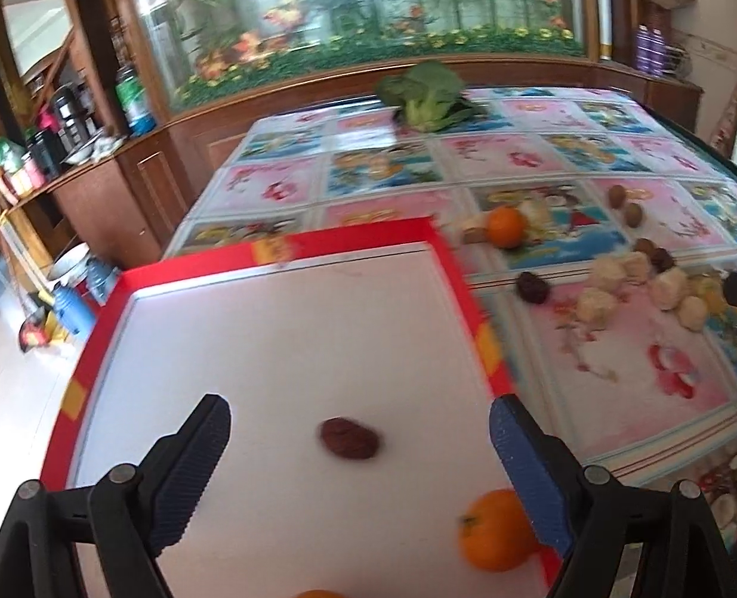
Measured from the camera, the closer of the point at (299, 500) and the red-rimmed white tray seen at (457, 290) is the point at (299, 500).
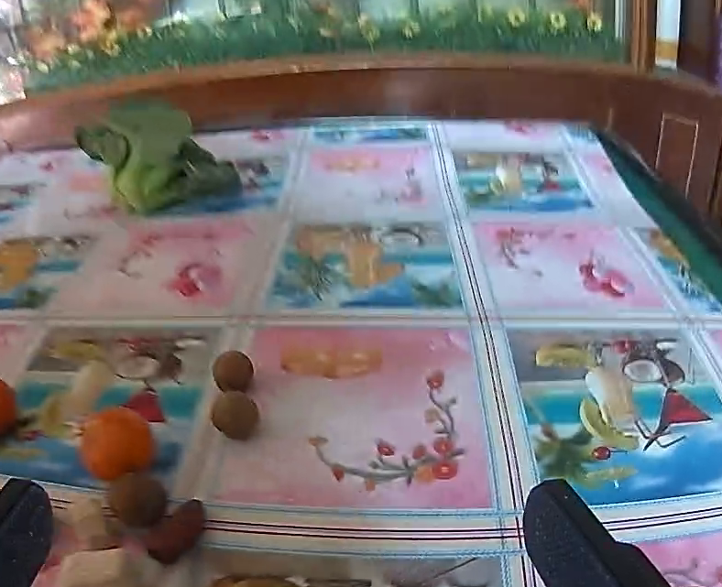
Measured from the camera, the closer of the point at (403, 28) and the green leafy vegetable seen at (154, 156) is the green leafy vegetable seen at (154, 156).
